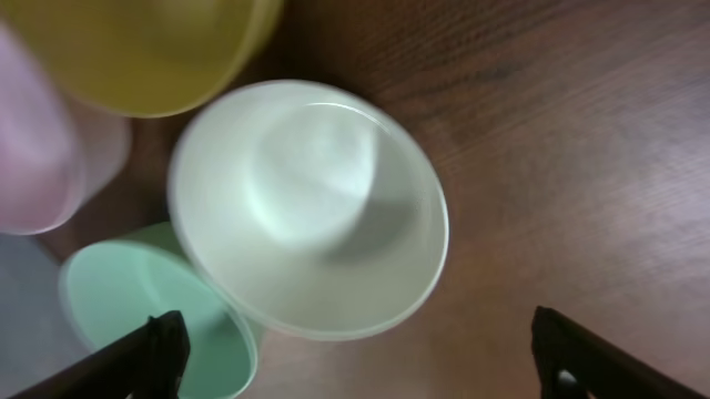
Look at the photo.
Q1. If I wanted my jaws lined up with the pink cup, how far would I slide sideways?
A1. Roughly 20.2 centimeters left.

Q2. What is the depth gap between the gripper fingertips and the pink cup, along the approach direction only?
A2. Around 14.4 centimeters forward.

